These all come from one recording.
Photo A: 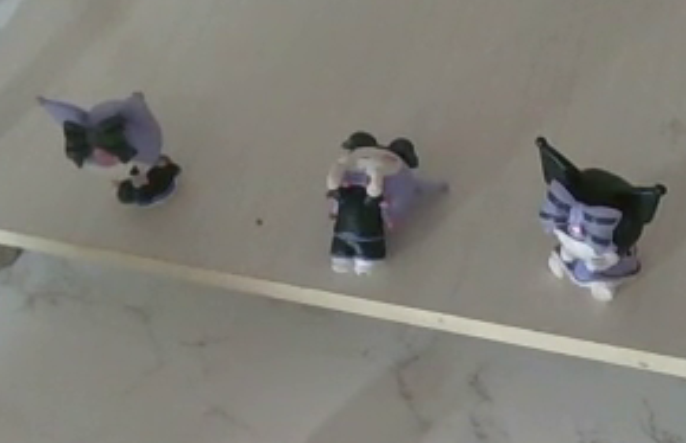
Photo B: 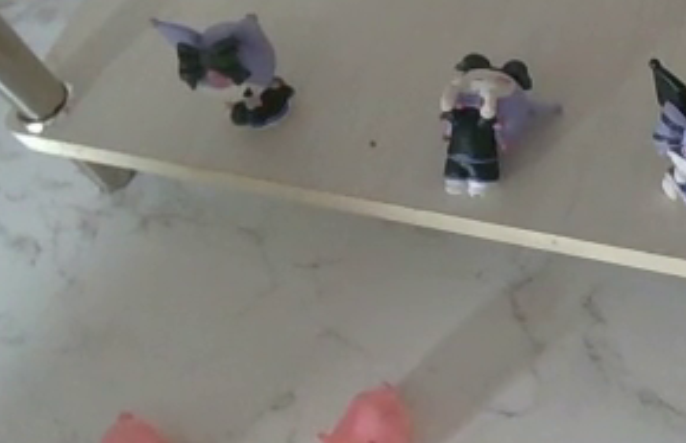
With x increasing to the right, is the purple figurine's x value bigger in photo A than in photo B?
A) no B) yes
A) no
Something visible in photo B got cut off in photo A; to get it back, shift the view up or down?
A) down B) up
A) down
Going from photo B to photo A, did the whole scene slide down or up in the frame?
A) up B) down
B) down
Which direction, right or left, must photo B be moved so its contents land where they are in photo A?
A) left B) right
A) left
